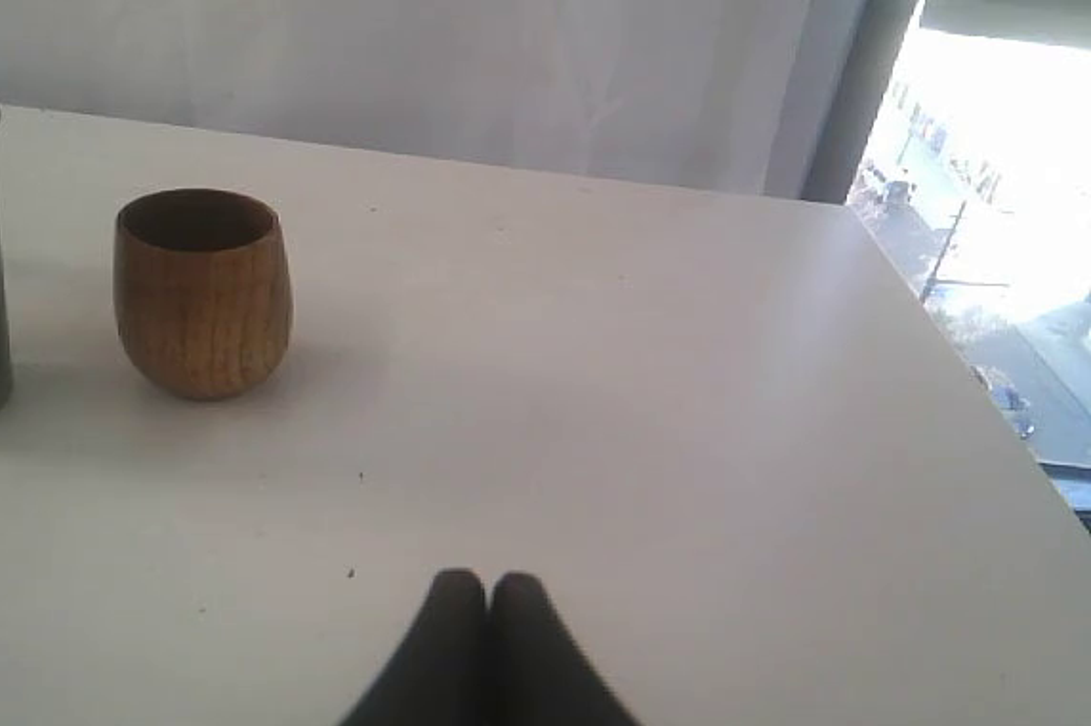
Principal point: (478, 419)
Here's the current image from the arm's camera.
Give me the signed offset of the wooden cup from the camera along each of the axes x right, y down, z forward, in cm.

(-12.0, -6.2, 41.2)

